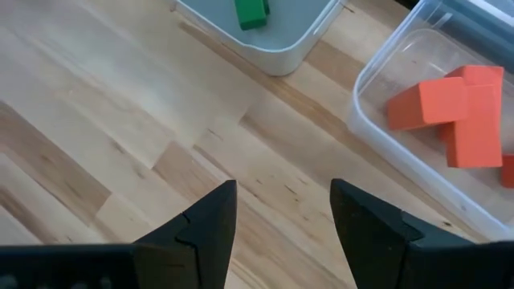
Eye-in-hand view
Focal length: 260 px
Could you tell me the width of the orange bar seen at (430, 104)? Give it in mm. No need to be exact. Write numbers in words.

Thirty-one millimetres.

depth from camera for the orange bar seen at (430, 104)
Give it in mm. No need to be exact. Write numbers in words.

One hundred seventy-six millimetres.

